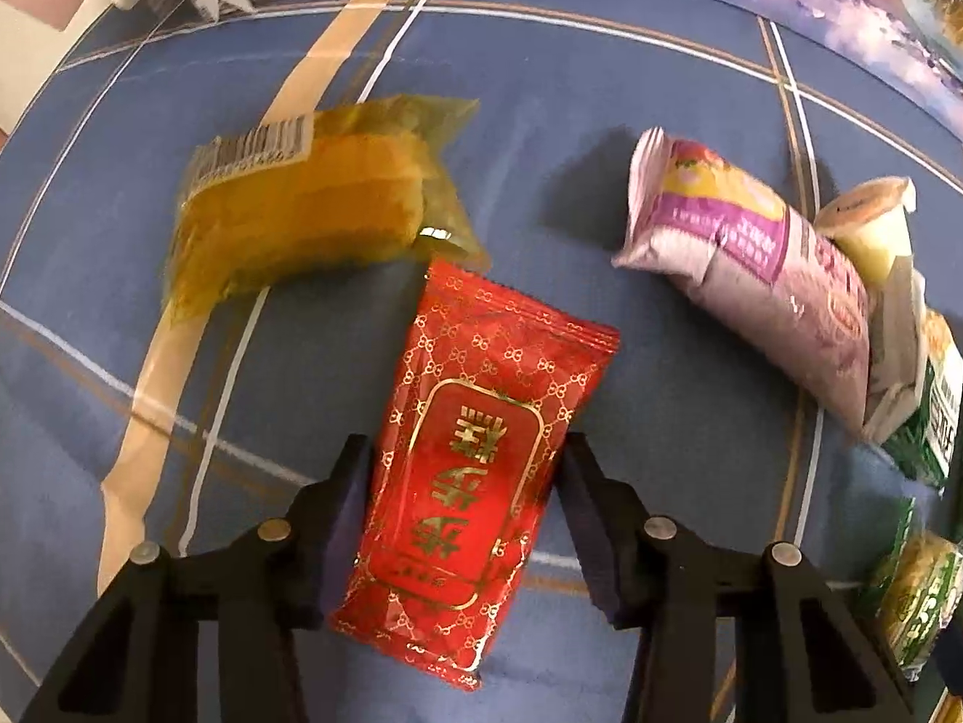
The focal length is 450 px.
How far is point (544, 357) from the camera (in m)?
0.120
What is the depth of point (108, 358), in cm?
14.7
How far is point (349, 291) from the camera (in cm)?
14.4
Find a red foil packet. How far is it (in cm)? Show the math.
Location: (497, 370)
Edge pixels: (377, 445), (543, 511)
Span in the image = √((543 - 377)² + (511 - 445)²) = 179 px
Real span ≈ 4.8 cm
Distance = focal length × real span / span in the image = 450 × 4.8 / 179 = 12.1 cm
